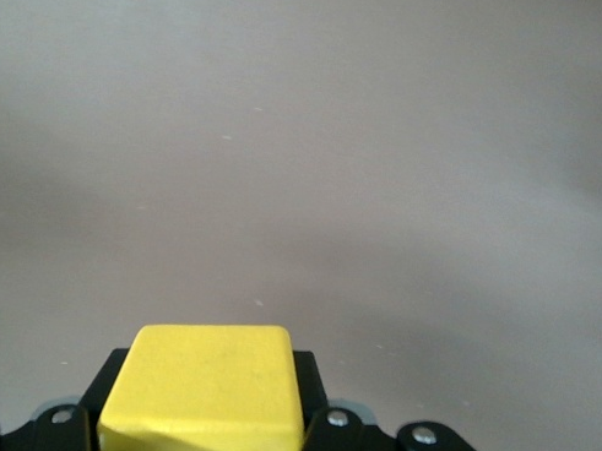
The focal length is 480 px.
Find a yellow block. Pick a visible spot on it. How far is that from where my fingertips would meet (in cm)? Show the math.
Where the fingertips would meet: pixel (215, 376), depth ≈ 16.4 cm
Yellow block: pixel (201, 417), depth ≈ 11.6 cm
Ahead = object depth - fingertip depth = 11.6 - 16.4 = -4.8 cm
Right of the fingertips ≈ 0.0 cm
Down from the fingertips ≈ -0.7 cm
Straight-line distance = √(ahead² + right² + down²) = √((-4.8)² + 0.0² + (-0.7)²) = 4.9 cm
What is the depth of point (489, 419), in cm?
41.0
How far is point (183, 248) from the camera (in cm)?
41.4
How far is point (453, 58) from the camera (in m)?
0.365
